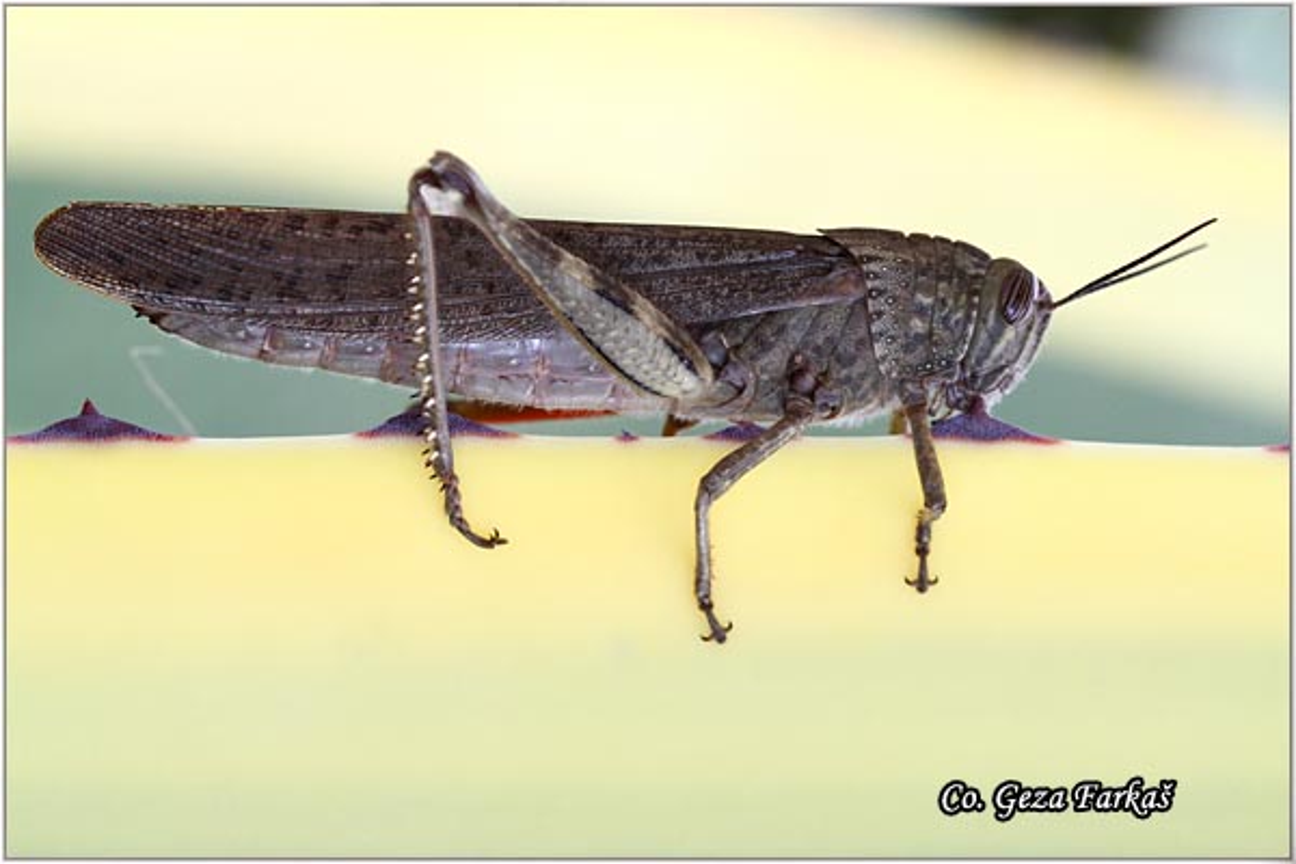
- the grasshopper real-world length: 72mm.
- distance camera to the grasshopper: 127mm.
